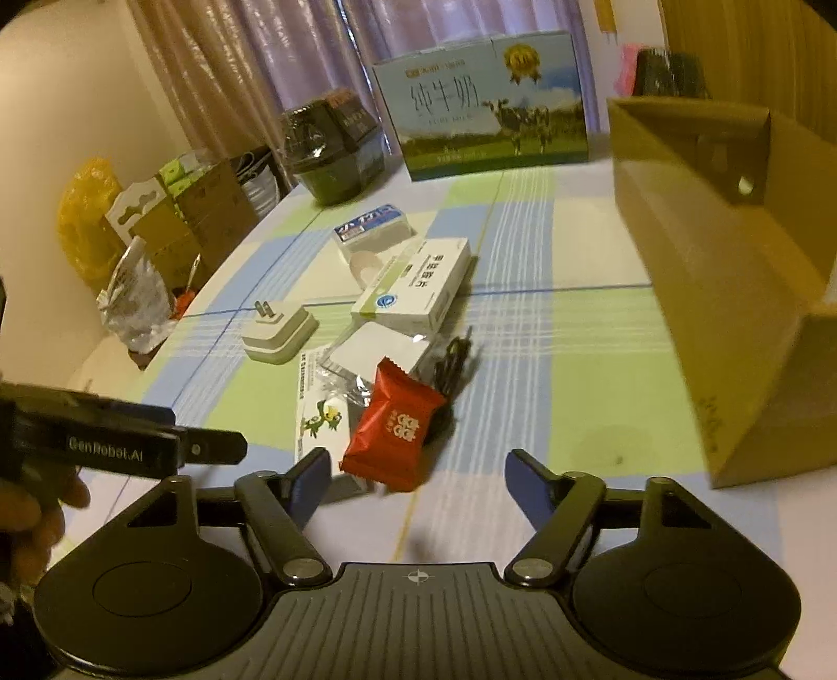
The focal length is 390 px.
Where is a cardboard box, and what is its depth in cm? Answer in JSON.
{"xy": [411, 293], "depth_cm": 31.7}
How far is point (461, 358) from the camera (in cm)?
28.7
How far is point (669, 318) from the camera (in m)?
0.248
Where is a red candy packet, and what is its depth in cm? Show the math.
Location: (385, 449)
Opposite edges: (377, 481), (415, 381)
Size in pixels = √((415 − 377)² + (481 − 381)²) = 107 px
True size ≈ 6.4 cm
Distance = focal length × true size / size in pixels = 390 × 6.4 / 107 = 23.3 cm
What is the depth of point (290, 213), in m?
0.641
